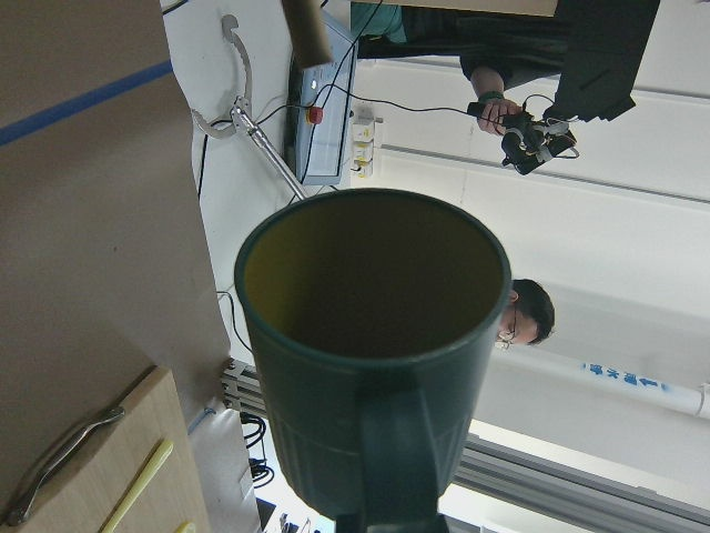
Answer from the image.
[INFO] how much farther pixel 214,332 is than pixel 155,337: 10.4 cm
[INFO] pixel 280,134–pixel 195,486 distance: 56.0 cm
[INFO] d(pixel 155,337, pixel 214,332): 10.8 cm
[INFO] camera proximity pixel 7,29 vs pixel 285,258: Pixel 285,258
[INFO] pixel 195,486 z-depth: 62.9 cm
